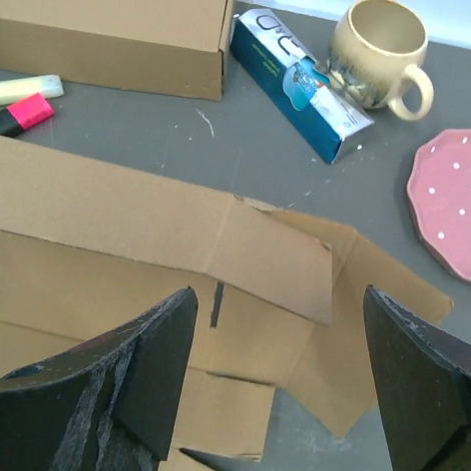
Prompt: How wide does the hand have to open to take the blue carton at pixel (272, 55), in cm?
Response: 5.8 centimetres

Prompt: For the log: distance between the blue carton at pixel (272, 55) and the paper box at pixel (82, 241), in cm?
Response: 32.7 centimetres

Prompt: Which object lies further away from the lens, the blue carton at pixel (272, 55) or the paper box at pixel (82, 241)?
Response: the blue carton

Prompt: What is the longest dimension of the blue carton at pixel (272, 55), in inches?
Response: 7.6 inches

